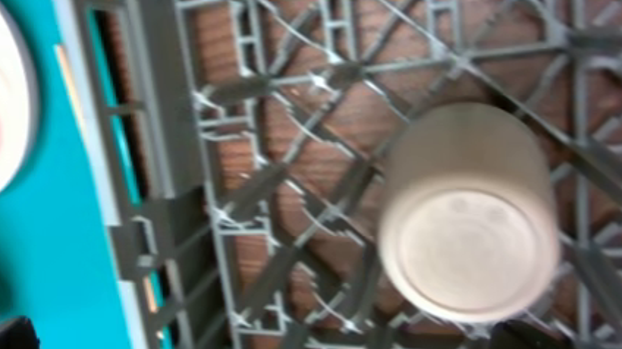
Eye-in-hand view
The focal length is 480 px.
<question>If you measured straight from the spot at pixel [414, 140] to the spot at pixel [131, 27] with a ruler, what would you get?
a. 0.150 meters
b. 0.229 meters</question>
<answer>a. 0.150 meters</answer>
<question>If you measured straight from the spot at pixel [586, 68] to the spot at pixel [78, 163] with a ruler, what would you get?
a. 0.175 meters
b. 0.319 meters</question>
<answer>b. 0.319 meters</answer>
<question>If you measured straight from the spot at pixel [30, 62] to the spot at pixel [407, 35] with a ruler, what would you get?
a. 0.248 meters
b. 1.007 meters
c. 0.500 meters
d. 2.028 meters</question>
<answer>a. 0.248 meters</answer>
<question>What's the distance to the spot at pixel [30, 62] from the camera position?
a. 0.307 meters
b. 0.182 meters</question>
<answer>a. 0.307 meters</answer>
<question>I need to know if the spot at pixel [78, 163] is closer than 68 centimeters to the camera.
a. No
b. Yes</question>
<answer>b. Yes</answer>
